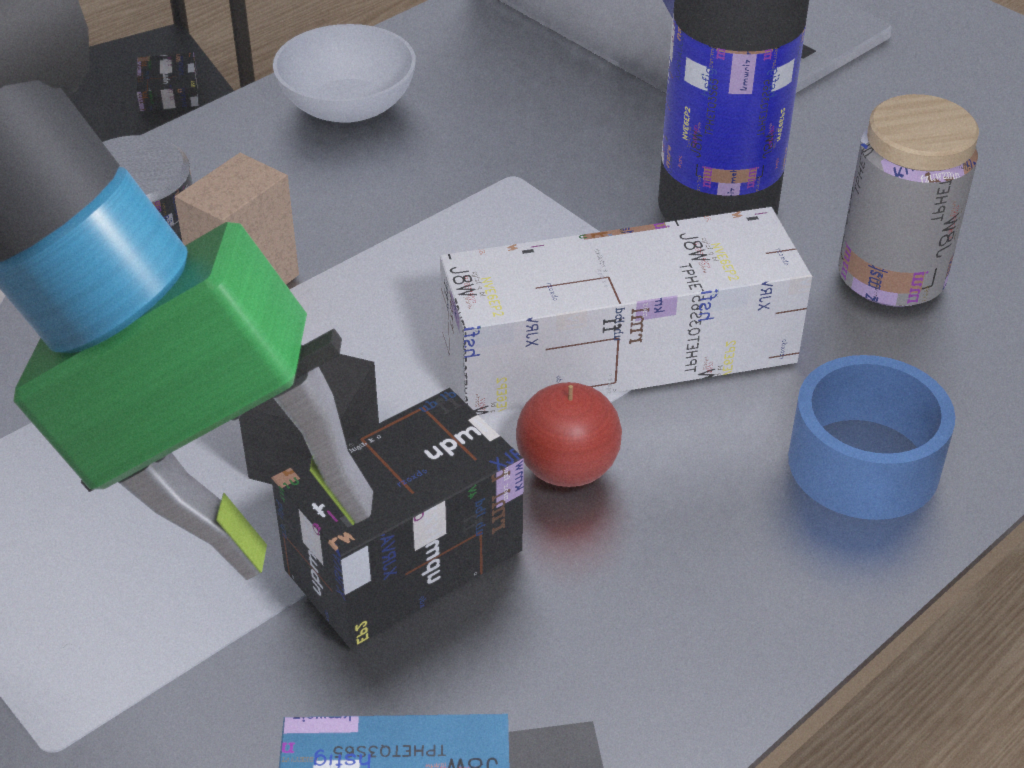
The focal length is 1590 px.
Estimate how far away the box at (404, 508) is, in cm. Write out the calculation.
True size ≈ 14.7 cm
Endpoints: (289, 575), (512, 447)
Size in pixels = √((512 − 289)² + (575 − 447)²) = 257 px
Distance from the camera = focal length × true size / size in pixels = 1590 × 14.7 / 257 = 90.9 cm
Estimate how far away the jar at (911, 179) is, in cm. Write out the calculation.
True size ≈ 14.1 cm
Endpoints: (881, 303), (932, 96)
Size in pixels = √((932 − 881)² + (303 − 96)²) = 213 px
Distance from the camera = focal length × true size / size in pixels = 1590 × 14.1 / 213 = 105.3 cm
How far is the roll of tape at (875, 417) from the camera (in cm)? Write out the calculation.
True size ≈ 10.2 cm
Endpoints: (857, 517), (886, 358)
Size in pixels = √((886 − 857)² + (517 − 358)²) = 162 px
Distance from the camera = focal length × true size / size in pixels = 1590 × 10.2 / 162 = 100.1 cm
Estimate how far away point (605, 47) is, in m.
1.28
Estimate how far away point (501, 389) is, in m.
0.99
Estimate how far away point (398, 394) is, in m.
1.02
